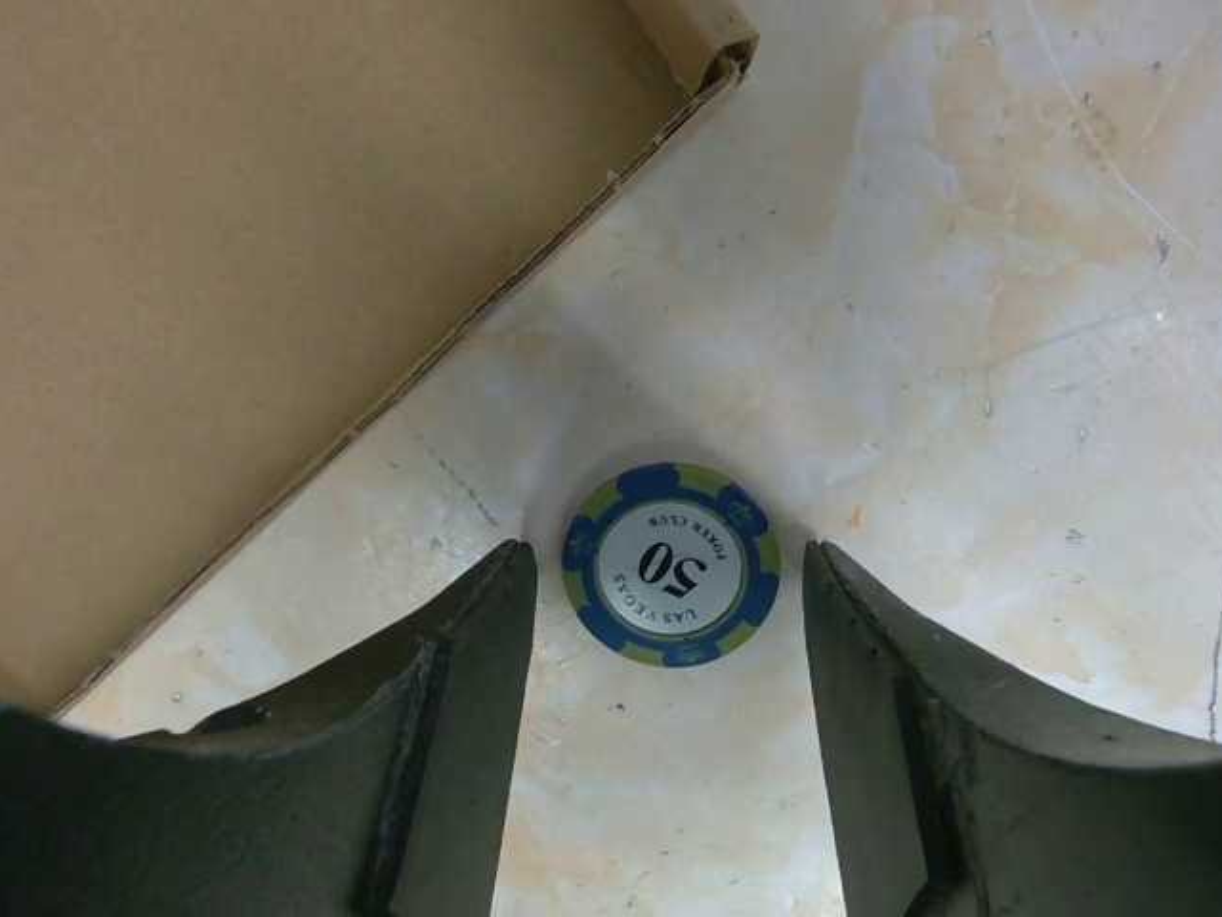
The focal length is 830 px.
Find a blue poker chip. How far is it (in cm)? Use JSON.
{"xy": [673, 558], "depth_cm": 15.1}
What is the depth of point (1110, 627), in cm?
15.3
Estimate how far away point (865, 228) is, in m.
0.135
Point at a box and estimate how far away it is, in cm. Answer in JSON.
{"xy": [205, 201], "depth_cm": 13.7}
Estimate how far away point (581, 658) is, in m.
0.160
